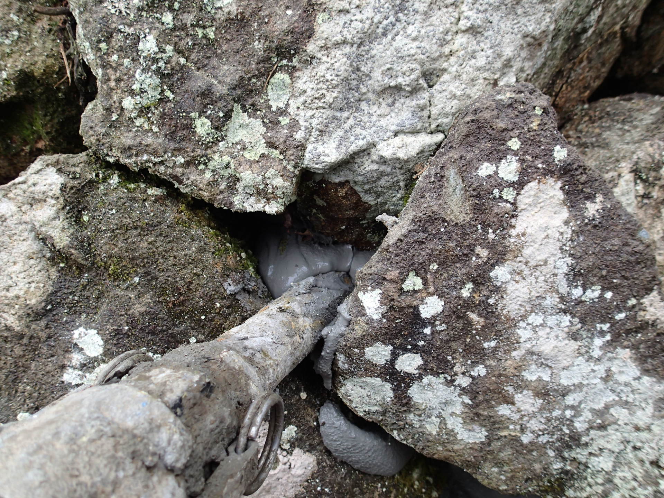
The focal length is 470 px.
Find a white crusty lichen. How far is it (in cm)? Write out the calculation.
Pixel: (443, 409)
Edge pixels: (414, 383), (480, 441)
Apparent span = sqrt((480 - 414)^2 + (441 - 383)^2) = 88 px
Physical span: about 5.3 cm
Distance from the camera = focal length * physical span / apparent span = 470 * 5.3 / 88 = 28.3 cm
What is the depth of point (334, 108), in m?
0.292
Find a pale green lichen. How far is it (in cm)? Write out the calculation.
Pixel: (247, 135)
Edge pixels: (230, 118), (282, 158)
Apparent span = sqrt((282 - 230)^2 + (158 - 118)^2) = 66 px
Physical span: about 4.1 cm
Distance from the camera = focal length * physical span / apparent span = 470 * 4.1 / 66 = 29.2 cm
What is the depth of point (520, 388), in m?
0.266
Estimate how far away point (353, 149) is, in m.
0.301
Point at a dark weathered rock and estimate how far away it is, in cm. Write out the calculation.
Pixel: (338, 212)
Edge pixels: (299, 184), (380, 242)
Apparent span = sqrt((380 - 299)^2 + (242 - 184)^2) = 100 px
Physical span: about 7.3 cm
Distance from the camera = focal length * physical span / apparent span = 470 * 7.3 / 100 = 34.3 cm
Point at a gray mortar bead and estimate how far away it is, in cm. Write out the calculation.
Pixel: (303, 259)
Edge pixels: (258, 262), (372, 254)
Apparent span = sqrt((372 - 258)^2 + (262 - 254)^2) = 114 px
Physical span: about 9.3 cm
Distance from the camera = focal length * physical span / apparent span = 470 * 9.3 / 114 = 38.3 cm
